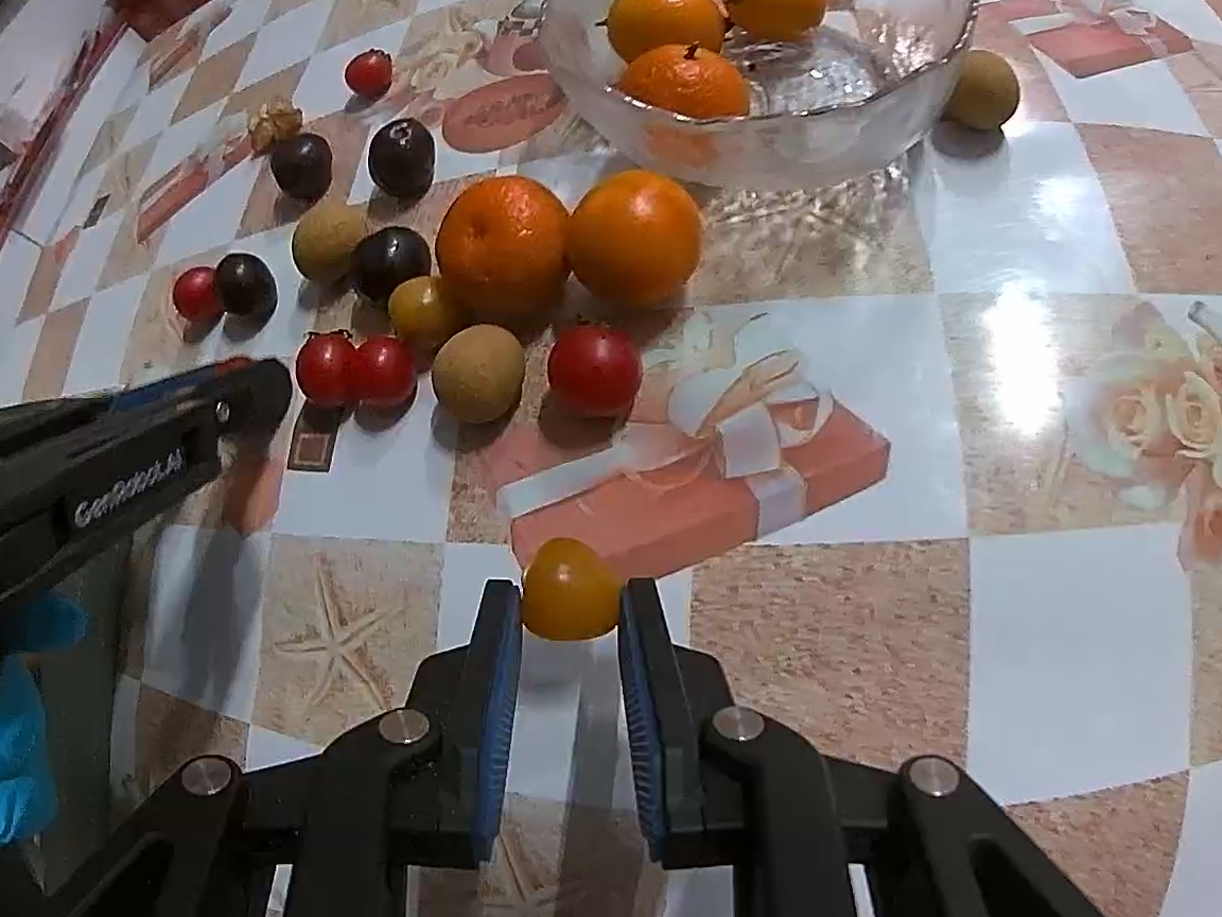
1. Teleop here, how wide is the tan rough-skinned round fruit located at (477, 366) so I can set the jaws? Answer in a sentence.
That'd be about 24mm.
